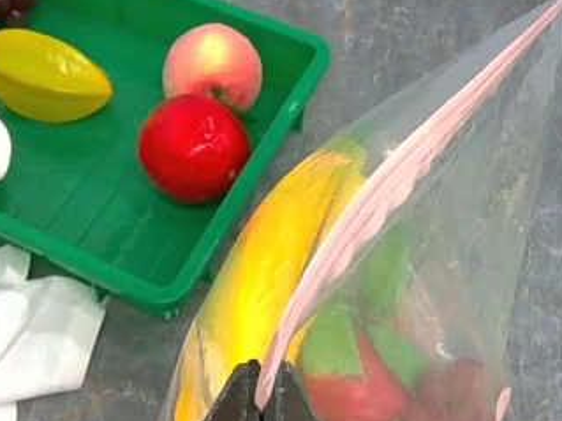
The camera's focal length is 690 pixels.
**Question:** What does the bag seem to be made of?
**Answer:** The bag seems to be made of clear plastic.

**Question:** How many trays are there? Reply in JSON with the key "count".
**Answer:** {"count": 1}

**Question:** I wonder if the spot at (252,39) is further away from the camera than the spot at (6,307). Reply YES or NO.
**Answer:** YES

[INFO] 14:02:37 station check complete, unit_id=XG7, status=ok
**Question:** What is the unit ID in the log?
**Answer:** The unit ID is XG7.

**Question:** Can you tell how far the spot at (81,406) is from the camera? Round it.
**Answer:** 43 cm

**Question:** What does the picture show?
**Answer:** A green tray holding fruit-like items sits on a grey surface beside a see-through bag with more colourful items in it, with a gripper at the bottom edge.

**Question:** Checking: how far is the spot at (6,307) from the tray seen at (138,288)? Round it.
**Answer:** 9 cm

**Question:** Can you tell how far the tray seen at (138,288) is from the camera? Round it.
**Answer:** 41 cm

